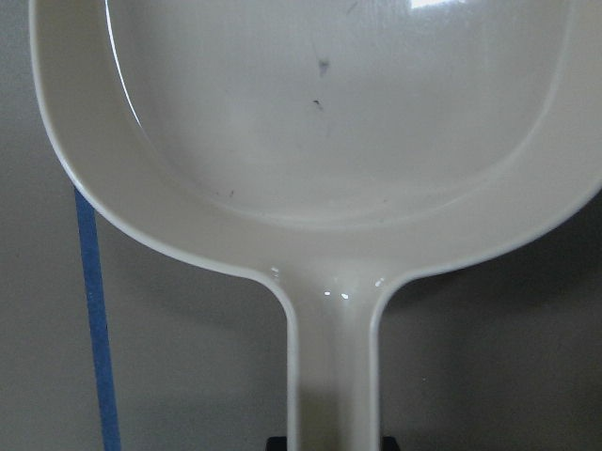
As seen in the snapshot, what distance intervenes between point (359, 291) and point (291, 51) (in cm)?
11.1

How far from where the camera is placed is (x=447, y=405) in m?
0.21

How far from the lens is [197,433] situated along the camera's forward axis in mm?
226

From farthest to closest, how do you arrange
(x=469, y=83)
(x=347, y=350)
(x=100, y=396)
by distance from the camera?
(x=100, y=396) > (x=469, y=83) > (x=347, y=350)

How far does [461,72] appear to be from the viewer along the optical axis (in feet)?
0.62

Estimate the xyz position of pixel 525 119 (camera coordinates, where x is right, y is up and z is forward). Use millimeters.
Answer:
(96, 47, 187)

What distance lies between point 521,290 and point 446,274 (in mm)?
34

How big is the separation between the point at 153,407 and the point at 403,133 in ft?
0.61

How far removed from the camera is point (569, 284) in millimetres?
195

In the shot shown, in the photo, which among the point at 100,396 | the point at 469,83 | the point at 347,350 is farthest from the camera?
the point at 100,396

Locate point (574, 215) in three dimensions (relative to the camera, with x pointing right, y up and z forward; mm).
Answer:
(120, 5, 192)

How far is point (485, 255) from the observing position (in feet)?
0.49

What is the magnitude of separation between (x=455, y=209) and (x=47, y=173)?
7.95 inches

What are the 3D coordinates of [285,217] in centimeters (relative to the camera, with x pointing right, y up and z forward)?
(-0.7, 0.5, 19.6)

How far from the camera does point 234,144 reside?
0.20 meters

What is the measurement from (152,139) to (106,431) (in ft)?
0.52

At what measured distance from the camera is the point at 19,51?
8.80 inches

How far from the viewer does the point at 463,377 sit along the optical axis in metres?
0.20

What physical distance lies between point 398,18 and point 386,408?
0.18 metres

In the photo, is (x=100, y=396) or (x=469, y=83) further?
(x=100, y=396)

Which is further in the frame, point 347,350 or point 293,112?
point 293,112

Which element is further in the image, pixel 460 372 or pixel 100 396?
pixel 100 396

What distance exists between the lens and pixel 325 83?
0.633 ft
